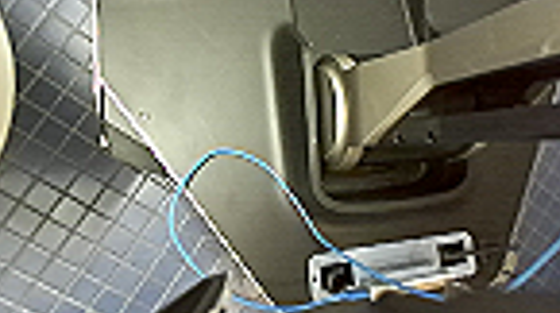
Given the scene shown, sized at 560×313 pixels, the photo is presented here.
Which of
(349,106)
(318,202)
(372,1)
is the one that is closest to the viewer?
(349,106)

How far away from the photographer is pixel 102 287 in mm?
639

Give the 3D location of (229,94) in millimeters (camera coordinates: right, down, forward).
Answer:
(-57, -71, 394)

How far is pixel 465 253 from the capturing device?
438 mm

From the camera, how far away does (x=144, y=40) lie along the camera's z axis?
379 millimetres

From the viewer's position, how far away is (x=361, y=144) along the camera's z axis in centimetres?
32.1

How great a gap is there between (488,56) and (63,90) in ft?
2.183

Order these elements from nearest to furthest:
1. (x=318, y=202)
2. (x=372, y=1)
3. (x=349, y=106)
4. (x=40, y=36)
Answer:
(x=349, y=106) < (x=318, y=202) < (x=372, y=1) < (x=40, y=36)

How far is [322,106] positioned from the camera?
0.372m

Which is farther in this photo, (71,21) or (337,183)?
(71,21)

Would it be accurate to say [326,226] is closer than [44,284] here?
Yes

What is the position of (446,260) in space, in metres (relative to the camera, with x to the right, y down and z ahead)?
(0.207, 0.130, 0.435)

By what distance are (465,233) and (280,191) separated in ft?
0.818

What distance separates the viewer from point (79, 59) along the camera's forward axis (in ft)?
2.049

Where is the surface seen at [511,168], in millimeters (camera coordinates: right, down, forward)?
(313, 16, 473)

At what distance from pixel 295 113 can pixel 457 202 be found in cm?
24.1

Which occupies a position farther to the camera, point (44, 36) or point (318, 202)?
point (44, 36)

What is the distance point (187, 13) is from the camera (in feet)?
1.300

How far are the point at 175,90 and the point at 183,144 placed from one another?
6.1 centimetres

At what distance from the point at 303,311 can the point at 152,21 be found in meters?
0.366

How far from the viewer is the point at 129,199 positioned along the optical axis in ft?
2.139

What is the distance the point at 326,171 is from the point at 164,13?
10.73 inches

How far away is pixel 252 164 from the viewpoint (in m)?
0.391
